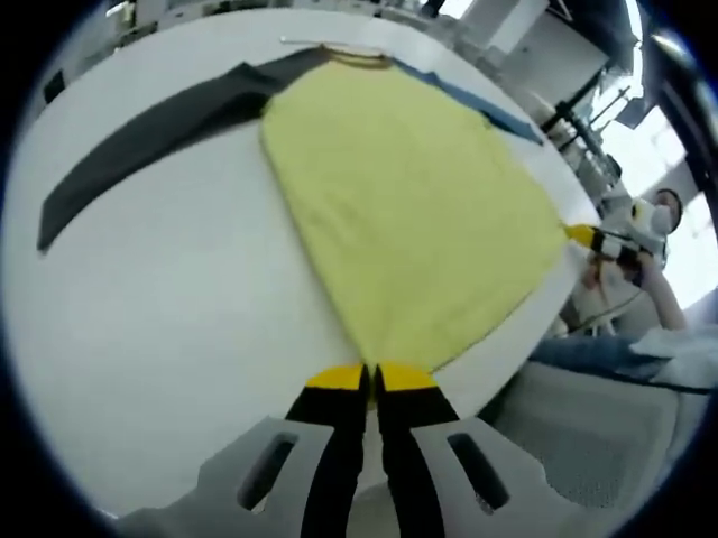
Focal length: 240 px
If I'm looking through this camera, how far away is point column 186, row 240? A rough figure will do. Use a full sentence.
The distance between the lens and point column 186, row 240 is 12 centimeters.
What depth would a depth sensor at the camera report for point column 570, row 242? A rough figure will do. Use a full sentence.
The camera sees point column 570, row 242 at a depth of 29 centimeters.
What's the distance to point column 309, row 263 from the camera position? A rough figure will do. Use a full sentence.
Judging by eye, point column 309, row 263 is 14 centimeters from the camera.
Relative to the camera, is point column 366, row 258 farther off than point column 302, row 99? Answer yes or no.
no
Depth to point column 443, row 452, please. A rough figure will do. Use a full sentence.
Point column 443, row 452 is at a depth of 5 centimeters.
